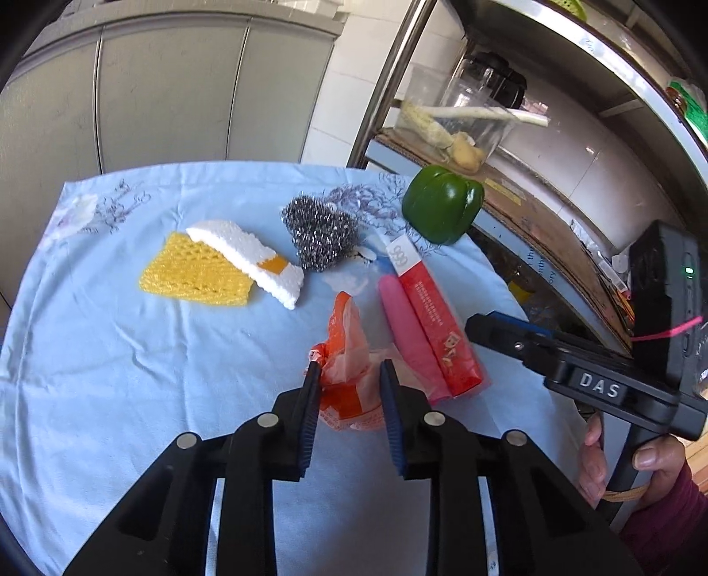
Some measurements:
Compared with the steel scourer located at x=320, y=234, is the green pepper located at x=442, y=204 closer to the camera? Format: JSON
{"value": false}
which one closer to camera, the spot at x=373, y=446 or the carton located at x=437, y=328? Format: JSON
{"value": "spot at x=373, y=446"}
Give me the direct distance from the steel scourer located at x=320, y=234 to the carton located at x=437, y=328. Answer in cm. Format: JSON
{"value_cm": 11.1}
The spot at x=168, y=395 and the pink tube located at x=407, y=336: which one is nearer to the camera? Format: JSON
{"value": "spot at x=168, y=395"}
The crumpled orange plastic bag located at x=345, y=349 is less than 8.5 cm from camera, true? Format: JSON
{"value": false}
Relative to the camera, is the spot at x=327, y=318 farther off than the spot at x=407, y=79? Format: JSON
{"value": false}
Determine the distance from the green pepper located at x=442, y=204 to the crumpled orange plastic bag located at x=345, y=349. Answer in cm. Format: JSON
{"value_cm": 21.3}
